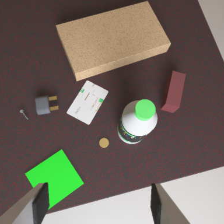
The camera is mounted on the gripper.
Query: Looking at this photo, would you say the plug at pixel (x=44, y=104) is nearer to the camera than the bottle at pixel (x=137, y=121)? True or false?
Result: false
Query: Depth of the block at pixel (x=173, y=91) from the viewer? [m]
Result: 0.435 meters
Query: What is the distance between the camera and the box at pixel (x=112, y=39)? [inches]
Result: 18.4 inches
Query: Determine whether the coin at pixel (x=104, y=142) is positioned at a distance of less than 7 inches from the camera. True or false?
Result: false
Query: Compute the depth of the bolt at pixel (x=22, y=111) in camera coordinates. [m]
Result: 0.436 meters
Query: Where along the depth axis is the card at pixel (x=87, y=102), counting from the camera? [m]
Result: 0.455 meters
